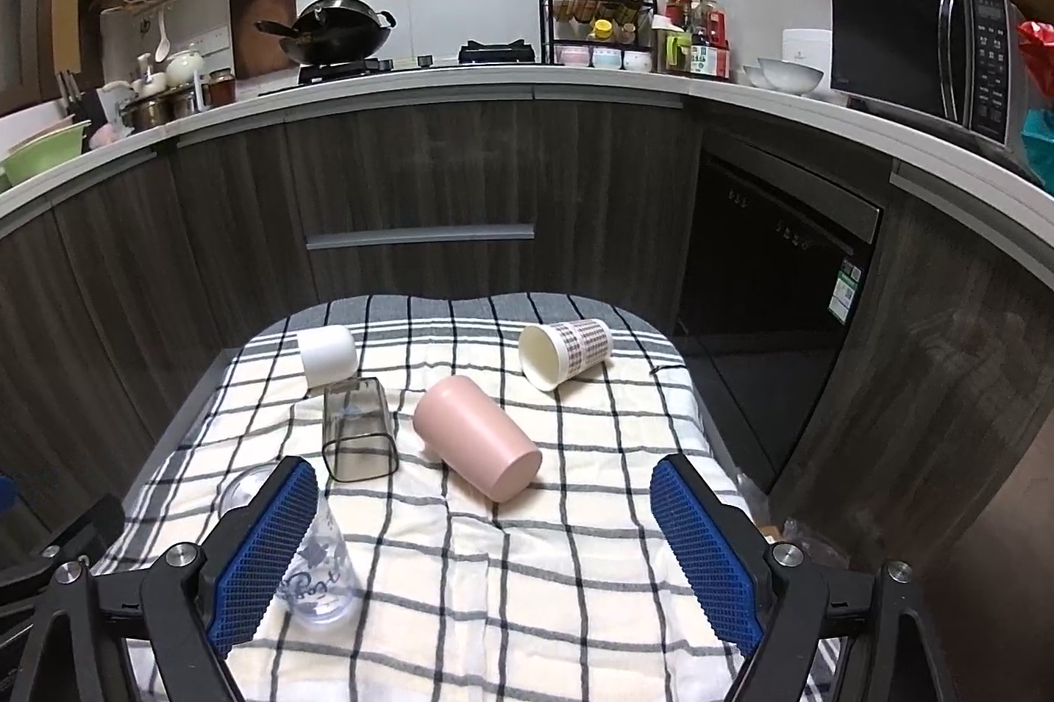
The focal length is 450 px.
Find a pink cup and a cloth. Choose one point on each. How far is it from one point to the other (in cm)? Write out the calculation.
Pink cup: pixel (458, 420), depth ≈ 38.3 cm
Cloth: pixel (535, 639), depth ≈ 26.7 cm
Difference in the image plane ≈ 15.4 cm
Depth difference = 38.3 - 26.7 = 11.6 cm
Straight-line distance = √(difference in the image plane² + depth difference²) = √(15.4² + 11.6²) = 19.3 cm
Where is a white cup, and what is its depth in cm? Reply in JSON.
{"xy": [327, 350], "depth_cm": 49.4}
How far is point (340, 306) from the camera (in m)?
0.689
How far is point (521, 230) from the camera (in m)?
1.104
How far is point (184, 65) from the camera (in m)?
1.138
